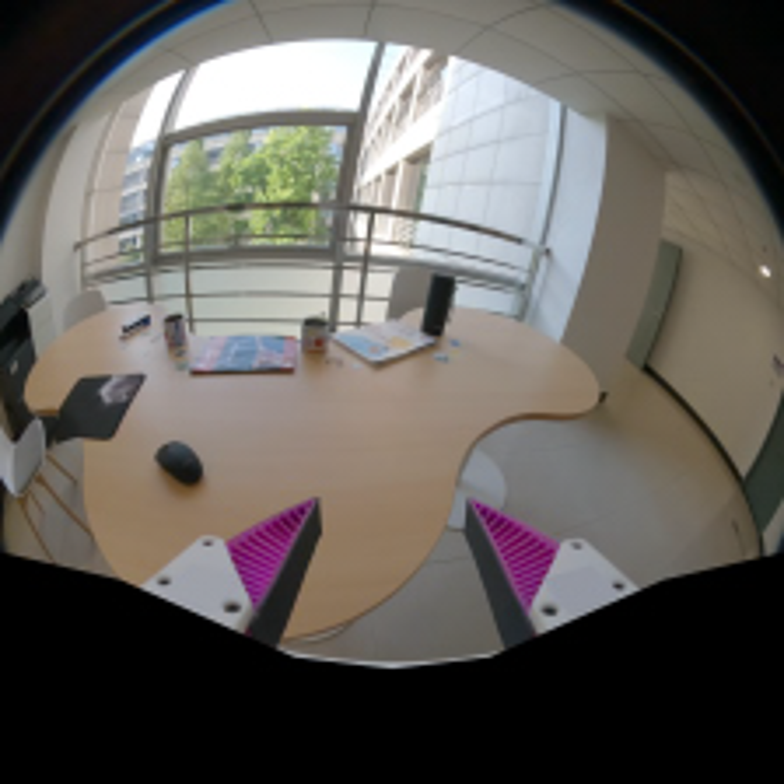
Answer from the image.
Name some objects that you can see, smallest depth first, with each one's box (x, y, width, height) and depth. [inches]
1. black computer mouse: [154, 441, 49, 42], 15.3 in
2. colorful magazine: [189, 336, 109, 38], 27.9 in
3. white mug: [301, 318, 28, 36], 30.1 in
4. colorful magazine: [332, 322, 102, 42], 35.3 in
5. dark cup: [420, 273, 35, 63], 37.1 in
6. white chair: [448, 448, 60, 84], 56.2 in
7. white chair: [385, 266, 45, 52], 66.2 in

